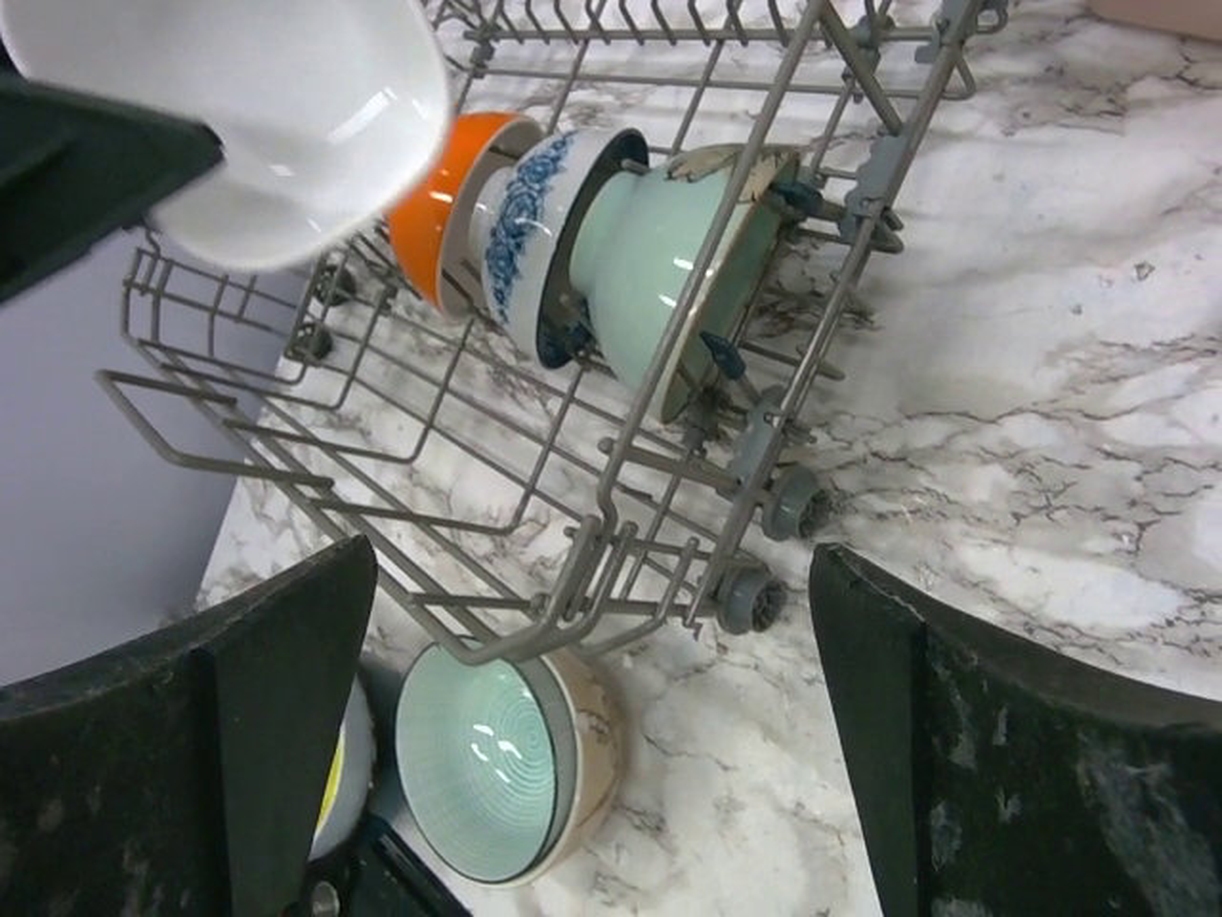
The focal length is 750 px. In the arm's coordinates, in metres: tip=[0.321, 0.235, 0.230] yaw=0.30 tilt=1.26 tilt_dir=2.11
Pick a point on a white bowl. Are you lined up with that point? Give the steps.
White bowl: at (325, 94)
Spot straight below the gripper: (914, 634)
Offset right in the picture ~ -0.084 m
Offset up in the picture ~ 0.151 m
Picture right, in the arm's axes = (cos(yaw), sin(yaw)) = (cos(0.30), sin(0.30)) = (0.955, 0.296)
Picture up, in the arm's axes = (-sin(yaw), cos(yaw)) = (-0.296, 0.955)
Move = offset right * picture right + offset up * picture up = -0.084 * (0.955, 0.296) + 0.151 * (-0.296, 0.955) = (-0.125, 0.119) m
Target = tip + move = (0.321, 0.235) + (-0.125, 0.119) = (0.196, 0.354) m
Length of the move = sqrt((-0.125)**2 + 0.119**2) = 0.173 m
Lined up (within 0.02 m)? 0.173 >= 0.02, so no
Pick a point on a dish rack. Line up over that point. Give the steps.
Dish rack: at (516, 444)
Spot straight below the gripper: (914, 634)
Offset right in the picture ~ -0.231 m
Offset up in the picture ~ 0.135 m
Picture right, in the arm's axes = (cos(yaw), sin(yaw)) = (cos(0.30), sin(0.30)) = (0.955, 0.296)
Picture up, in the arm's axes = (-sin(yaw), cos(yaw)) = (-0.296, 0.955)
Move = offset right * picture right + offset up * picture up = -0.231 * (0.955, 0.296) + 0.135 * (-0.296, 0.955) = (-0.261, 0.061) m
Target = tip + move = (0.321, 0.235) + (-0.261, 0.061) = (0.060, 0.296) m
Length of the move = sqrt((-0.261)**2 + 0.061**2) = 0.268 m
Lined up to begin with (within 0.02 m)? 0.268 >= 0.02, so no
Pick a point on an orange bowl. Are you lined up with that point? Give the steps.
Orange bowl: at (430, 220)
Spot straight below the gripper: (914, 634)
Offset right in the picture ~ -0.167 m
Offset up in the picture ~ 0.202 m
Picture right, in the arm's axes = (cos(yaw), sin(yaw)) = (cos(0.30), sin(0.30)) = (0.955, 0.296)
Picture up, in the arm's axes = (-sin(yaw), cos(yaw)) = (-0.296, 0.955)
Move = offset right * picture right + offset up * picture up = -0.167 * (0.955, 0.296) + 0.202 * (-0.296, 0.955) = (-0.219, 0.143) m
Target = tip + move = (0.321, 0.235) + (-0.219, 0.143) = (0.102, 0.378) m
Length of the move = sqrt((-0.219)**2 + 0.143**2) = 0.262 m
Lined up (within 0.02 m)? 0.262 >= 0.02, so no
